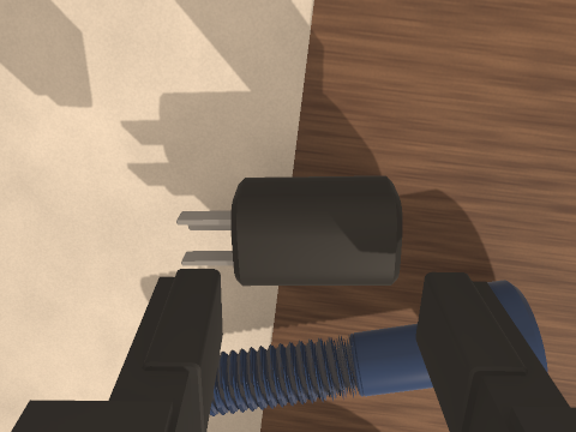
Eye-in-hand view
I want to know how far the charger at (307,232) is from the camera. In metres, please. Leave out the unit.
0.134

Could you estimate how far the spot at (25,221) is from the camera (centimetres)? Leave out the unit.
16.9

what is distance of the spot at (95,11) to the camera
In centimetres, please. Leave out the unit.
14.3

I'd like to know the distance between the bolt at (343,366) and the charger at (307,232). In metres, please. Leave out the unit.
0.049

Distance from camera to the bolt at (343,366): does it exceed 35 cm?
No.

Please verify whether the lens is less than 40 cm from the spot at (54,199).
Yes.

